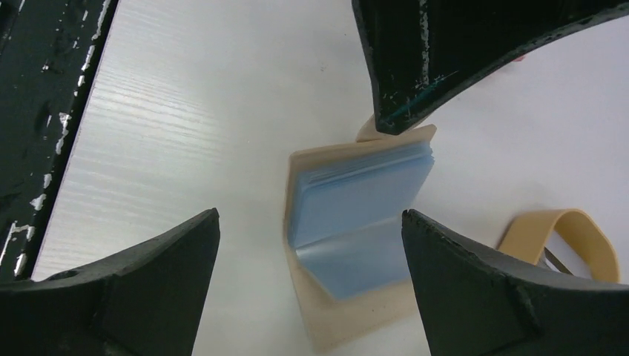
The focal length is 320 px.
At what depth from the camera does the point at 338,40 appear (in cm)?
26.0

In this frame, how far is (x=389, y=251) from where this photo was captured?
0.827ft

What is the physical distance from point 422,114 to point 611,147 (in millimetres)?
390

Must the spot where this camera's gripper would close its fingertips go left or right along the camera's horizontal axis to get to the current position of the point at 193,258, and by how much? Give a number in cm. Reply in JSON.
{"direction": "left", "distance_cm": 4.3}

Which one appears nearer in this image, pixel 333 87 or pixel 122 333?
pixel 122 333

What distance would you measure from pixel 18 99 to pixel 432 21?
0.718 feet

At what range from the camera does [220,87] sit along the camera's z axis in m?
0.222

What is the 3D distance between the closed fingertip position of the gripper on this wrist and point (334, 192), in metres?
0.041

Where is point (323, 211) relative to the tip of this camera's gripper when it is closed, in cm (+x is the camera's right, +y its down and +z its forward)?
(0.8, 0.3, 5.0)

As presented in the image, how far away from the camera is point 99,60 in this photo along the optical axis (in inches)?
7.74

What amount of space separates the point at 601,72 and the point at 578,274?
0.877 feet

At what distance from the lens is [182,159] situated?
8.18 inches

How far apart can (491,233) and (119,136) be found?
1.021 ft

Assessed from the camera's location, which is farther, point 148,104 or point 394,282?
point 394,282

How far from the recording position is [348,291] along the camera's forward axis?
235 millimetres

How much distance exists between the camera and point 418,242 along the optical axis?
5.05 inches

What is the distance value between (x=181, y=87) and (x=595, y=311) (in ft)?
0.737

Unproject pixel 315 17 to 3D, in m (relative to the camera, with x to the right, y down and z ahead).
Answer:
(0.002, -0.129, 0.255)

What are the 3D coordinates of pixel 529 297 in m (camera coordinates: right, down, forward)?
(0.043, 0.024, 0.063)

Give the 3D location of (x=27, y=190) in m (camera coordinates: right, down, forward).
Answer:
(-0.158, 0.007, 0.176)

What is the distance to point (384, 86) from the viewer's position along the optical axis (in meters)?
0.138

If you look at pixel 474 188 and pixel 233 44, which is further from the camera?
pixel 474 188

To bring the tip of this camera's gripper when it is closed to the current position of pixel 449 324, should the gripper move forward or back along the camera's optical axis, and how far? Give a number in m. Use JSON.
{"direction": "back", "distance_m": 0.048}

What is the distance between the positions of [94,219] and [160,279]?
12.4 cm

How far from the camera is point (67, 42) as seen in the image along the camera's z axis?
191 mm

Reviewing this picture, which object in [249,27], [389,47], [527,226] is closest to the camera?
[389,47]

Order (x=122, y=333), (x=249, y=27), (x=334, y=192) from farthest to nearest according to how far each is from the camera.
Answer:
(x=249, y=27) → (x=334, y=192) → (x=122, y=333)
